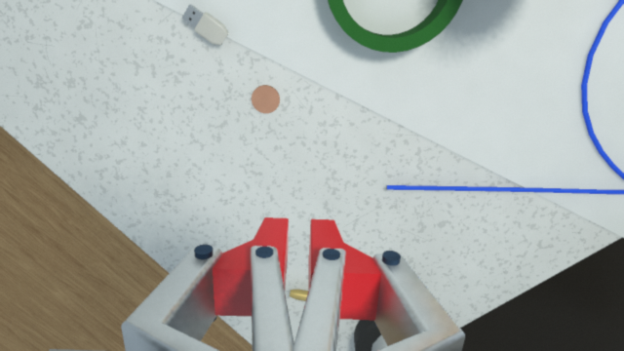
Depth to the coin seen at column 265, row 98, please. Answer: About 343 millimeters
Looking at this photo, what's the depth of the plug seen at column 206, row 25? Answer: About 313 millimeters
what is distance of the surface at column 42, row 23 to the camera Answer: About 324 millimeters
